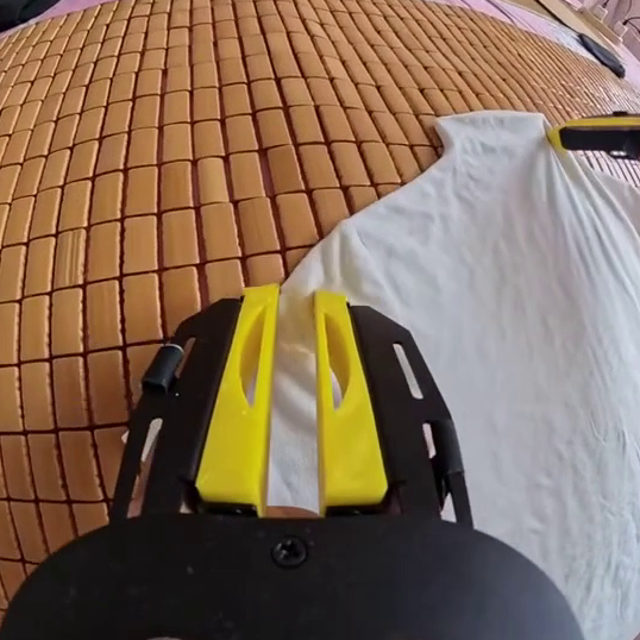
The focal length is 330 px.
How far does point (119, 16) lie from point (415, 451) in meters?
0.46

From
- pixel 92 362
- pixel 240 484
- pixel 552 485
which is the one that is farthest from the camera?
pixel 552 485

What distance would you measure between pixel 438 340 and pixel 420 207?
90mm

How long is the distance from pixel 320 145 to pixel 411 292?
11.8 centimetres

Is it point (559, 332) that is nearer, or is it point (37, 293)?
point (37, 293)

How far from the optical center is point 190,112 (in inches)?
8.10

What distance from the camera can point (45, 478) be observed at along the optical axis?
0.431 ft

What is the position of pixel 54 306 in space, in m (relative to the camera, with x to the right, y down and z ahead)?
(-0.150, -0.005, 0.153)

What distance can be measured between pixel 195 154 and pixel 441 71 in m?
0.27

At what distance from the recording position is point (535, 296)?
0.22m

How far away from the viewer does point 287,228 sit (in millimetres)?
190

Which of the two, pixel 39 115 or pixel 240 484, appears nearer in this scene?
pixel 240 484

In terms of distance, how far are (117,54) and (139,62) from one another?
1.29 inches

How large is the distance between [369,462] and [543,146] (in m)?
0.36

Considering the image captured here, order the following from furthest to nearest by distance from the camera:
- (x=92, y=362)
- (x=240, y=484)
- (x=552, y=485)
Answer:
(x=552, y=485) > (x=92, y=362) > (x=240, y=484)

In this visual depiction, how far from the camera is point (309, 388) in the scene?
170 millimetres

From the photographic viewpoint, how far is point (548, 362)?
20.5 cm

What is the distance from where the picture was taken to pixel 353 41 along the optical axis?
27.3 cm

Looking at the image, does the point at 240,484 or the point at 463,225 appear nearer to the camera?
the point at 240,484

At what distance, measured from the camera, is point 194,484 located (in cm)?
6.3

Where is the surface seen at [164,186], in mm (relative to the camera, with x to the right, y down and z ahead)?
(-97, -82, 184)

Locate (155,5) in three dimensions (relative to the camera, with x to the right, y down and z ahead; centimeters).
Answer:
(-18.2, -34.8, 23.9)

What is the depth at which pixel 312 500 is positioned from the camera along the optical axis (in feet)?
0.52
